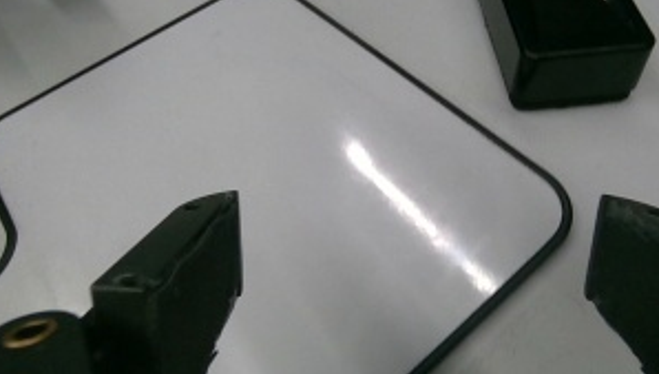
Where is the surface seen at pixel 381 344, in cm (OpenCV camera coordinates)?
(1.6, 4.7, 14.4)

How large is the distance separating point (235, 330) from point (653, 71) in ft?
0.63

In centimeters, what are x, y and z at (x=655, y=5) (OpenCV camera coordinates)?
(15.1, -8.4, 21.0)

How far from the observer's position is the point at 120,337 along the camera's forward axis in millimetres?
67

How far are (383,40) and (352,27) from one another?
0.02m

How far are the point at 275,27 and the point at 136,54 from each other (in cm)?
6.9

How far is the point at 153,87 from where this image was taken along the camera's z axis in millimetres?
225

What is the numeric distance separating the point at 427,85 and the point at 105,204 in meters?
0.14

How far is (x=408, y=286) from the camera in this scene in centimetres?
15.3

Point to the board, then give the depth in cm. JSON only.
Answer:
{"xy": [264, 140], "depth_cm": 19.6}

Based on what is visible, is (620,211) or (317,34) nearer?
(620,211)

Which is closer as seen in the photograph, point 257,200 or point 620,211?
point 620,211

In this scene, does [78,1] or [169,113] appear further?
[78,1]

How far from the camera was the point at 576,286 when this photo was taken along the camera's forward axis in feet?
0.48

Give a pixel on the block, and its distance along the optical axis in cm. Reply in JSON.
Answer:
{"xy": [558, 7], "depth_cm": 17.9}

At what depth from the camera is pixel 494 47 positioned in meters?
0.20

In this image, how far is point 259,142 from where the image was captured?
196mm

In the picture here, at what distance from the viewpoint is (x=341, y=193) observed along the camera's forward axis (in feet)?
0.58

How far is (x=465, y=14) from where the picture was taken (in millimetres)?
225
